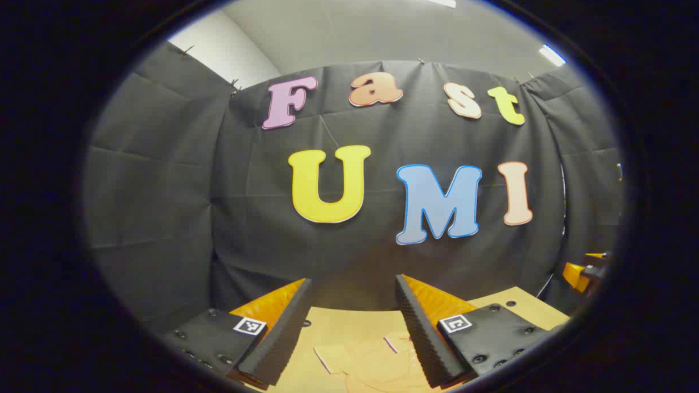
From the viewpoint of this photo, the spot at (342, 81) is 0.914 metres away.
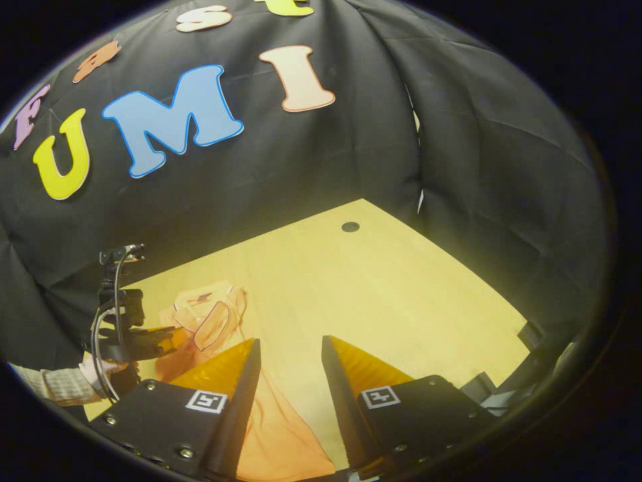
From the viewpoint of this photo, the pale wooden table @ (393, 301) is 0.378 metres away.
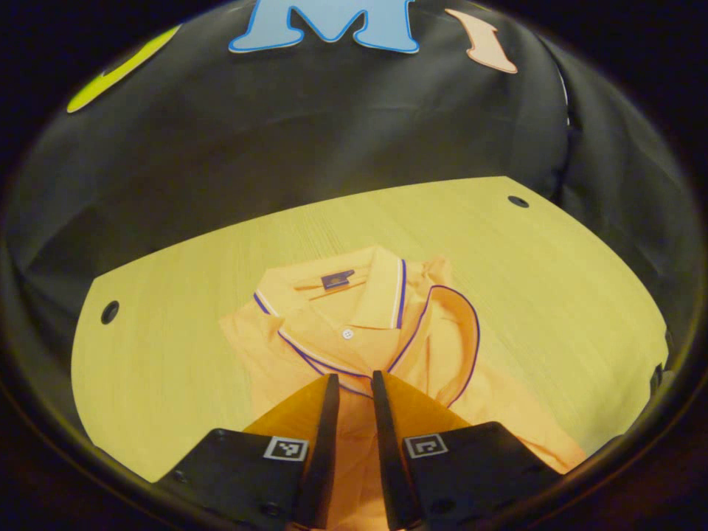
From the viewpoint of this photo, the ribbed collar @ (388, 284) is 0.271 metres away.
